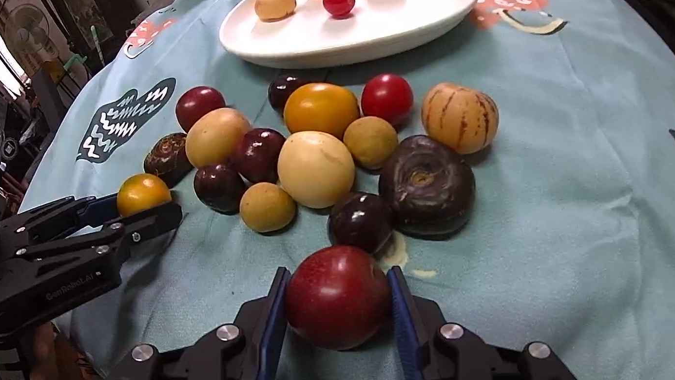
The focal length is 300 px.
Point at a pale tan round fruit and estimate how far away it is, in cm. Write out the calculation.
Position in the image: (316, 170)
Edges: (289, 193), (341, 142)
Span in pixels = √((341 − 289)² + (193 − 142)²) = 73 px
Real span ≈ 3.5 cm
Depth = focal length × real span ÷ span in pixels = 300 × 3.5 ÷ 73 = 14.4 cm
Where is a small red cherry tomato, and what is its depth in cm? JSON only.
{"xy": [338, 1], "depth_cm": 23.5}
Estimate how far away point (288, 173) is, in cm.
13.8
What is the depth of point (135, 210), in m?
0.154
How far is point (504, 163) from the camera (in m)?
0.142
